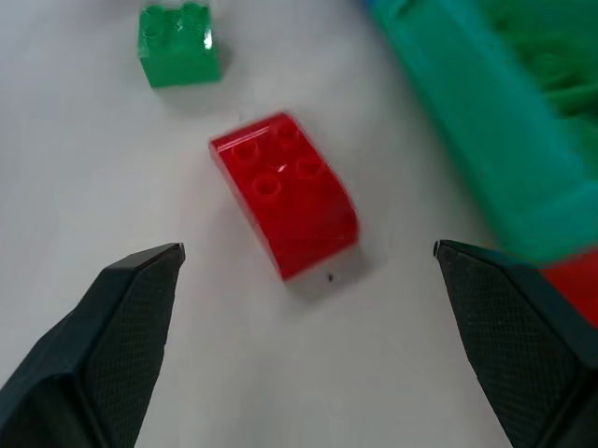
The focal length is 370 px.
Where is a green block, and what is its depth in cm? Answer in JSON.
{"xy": [175, 44], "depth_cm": 16.6}
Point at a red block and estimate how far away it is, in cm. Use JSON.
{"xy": [295, 203], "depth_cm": 12.7}
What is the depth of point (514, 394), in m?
0.069
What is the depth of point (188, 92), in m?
0.183
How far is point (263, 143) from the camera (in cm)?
13.9
